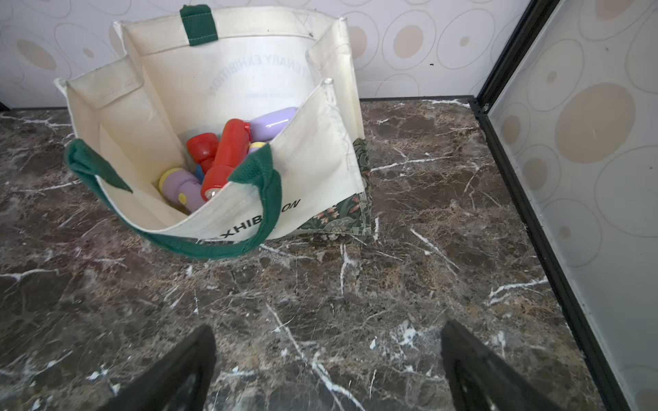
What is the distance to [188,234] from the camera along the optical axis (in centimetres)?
17.4

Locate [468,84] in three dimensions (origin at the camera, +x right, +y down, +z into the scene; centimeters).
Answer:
(32.5, -25.7, 53.2)

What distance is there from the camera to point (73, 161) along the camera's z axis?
17.0 cm

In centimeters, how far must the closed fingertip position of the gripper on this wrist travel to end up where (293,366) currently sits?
23.7

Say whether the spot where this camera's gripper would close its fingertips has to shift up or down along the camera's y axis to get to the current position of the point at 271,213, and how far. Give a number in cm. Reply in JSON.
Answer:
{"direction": "up", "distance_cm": 4.3}

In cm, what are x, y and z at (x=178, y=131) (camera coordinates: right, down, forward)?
(-23.2, -10.6, 35.8)

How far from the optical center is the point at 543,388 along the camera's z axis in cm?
26.5

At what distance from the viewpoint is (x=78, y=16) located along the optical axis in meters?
0.435

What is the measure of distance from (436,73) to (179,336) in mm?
653

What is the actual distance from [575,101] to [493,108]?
0.631 ft

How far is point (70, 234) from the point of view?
382 millimetres

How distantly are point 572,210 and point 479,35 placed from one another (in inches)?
13.47

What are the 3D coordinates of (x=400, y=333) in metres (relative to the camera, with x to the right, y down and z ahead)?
(0.094, 0.156, 0.298)

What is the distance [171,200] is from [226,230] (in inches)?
6.56

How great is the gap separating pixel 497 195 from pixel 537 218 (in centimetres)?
9.7

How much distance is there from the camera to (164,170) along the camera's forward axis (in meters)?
0.324

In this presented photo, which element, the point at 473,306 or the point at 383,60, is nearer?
the point at 473,306

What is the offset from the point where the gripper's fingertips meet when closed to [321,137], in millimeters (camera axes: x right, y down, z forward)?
(-6, -104, 104)

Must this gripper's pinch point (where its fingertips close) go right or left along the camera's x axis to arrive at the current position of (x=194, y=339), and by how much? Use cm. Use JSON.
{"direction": "left", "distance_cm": 4.8}

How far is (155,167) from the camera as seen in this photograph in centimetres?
30.8

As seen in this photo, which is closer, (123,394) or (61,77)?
(123,394)

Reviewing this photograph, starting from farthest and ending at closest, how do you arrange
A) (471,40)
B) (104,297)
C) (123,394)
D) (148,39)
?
(471,40), (104,297), (148,39), (123,394)

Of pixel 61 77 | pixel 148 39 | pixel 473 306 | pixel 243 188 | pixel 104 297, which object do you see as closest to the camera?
pixel 243 188

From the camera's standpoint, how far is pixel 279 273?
340mm

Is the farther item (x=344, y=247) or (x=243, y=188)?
(x=344, y=247)

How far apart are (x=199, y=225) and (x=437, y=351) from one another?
30.2 centimetres

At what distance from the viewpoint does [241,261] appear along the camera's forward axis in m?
0.350
